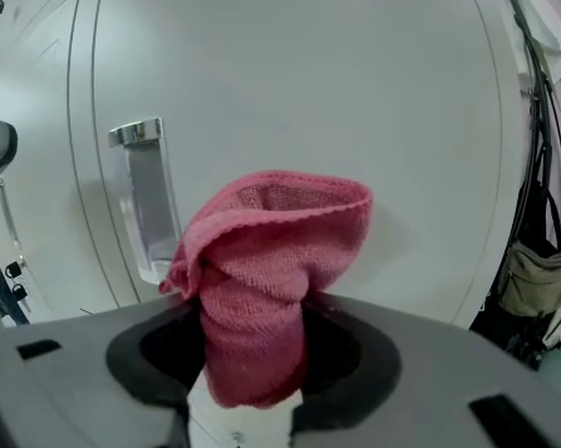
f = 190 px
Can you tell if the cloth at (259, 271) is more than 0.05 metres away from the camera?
yes
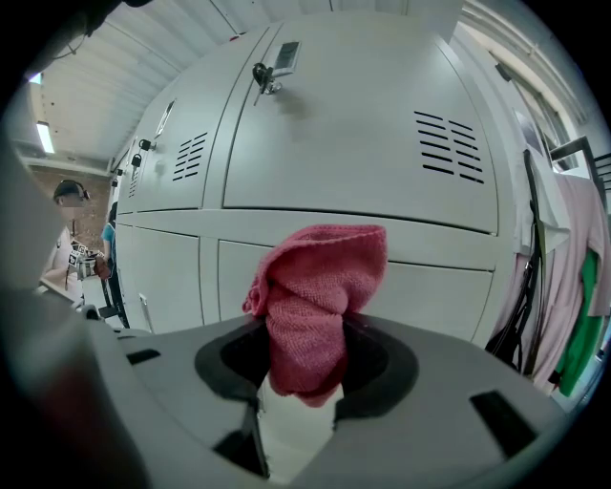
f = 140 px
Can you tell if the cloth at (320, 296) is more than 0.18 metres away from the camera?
no
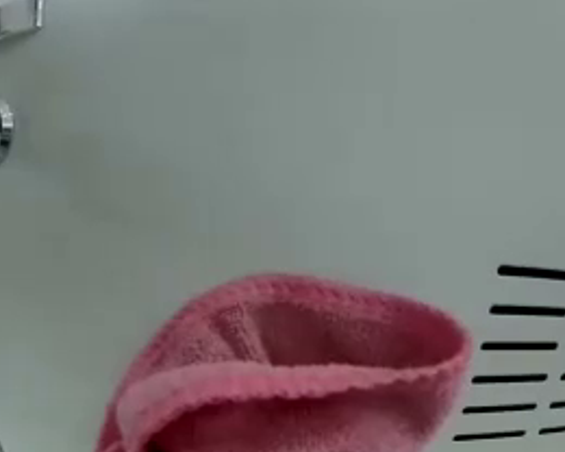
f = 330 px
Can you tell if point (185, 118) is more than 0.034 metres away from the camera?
yes
